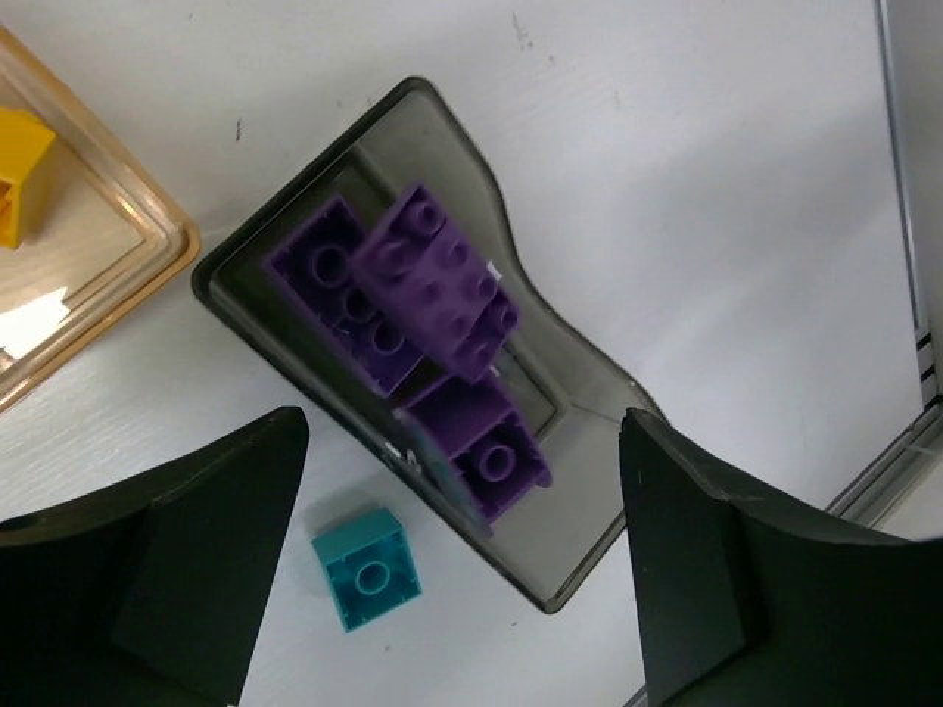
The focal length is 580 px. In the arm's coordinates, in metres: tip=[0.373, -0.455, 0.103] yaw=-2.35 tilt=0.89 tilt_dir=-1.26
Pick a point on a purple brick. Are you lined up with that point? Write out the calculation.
Purple brick: at (329, 302)
Going straight down, the gripper lands at: (391, 397)
Offset right in the image ≈ -0.020 m
Offset up in the image ≈ 0.031 m
Image right, in the arm's axes = (cos(yaw), sin(yaw)) = (cos(-2.35), sin(-2.35)) = (-0.703, -0.711)
Image up, in the arm's axes = (-sin(yaw), cos(yaw)) = (0.711, -0.703)
Move = offset right × image right + offset up × image up = -0.020 × (-0.703, -0.711) + 0.031 × (0.711, -0.703) = (0.036, -0.008) m
Goal = tip + move = (0.373, -0.455) + (0.036, -0.008) = (0.409, -0.463) m
Distance to move = √(0.036² + (-0.008)²) = 0.037 m
Lined up (within 0.02 m)? 0.037 ≥ 0.02, so no
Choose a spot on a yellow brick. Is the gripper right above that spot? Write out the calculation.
Yellow brick: at (27, 140)
Going straight down, the gripper lands at: (391, 397)
Offset right in the image ≈ -0.090 m
Offset up in the image ≈ 0.070 m
Image right, in the arm's axes = (cos(yaw), sin(yaw)) = (cos(-2.35), sin(-2.35)) = (-0.703, -0.711)
Image up, in the arm's axes = (-sin(yaw), cos(yaw)) = (0.711, -0.703)
Move = offset right × image right + offset up × image up = -0.090 × (-0.703, -0.711) + 0.070 × (0.711, -0.703) = (0.113, 0.015) m
Goal = tip + move = (0.373, -0.455) + (0.113, 0.015) = (0.486, -0.440) m
Distance to move = √(0.113² + 0.015²) = 0.114 m
Lined up (within 0.02 m)? 0.114 ≥ 0.02, so no
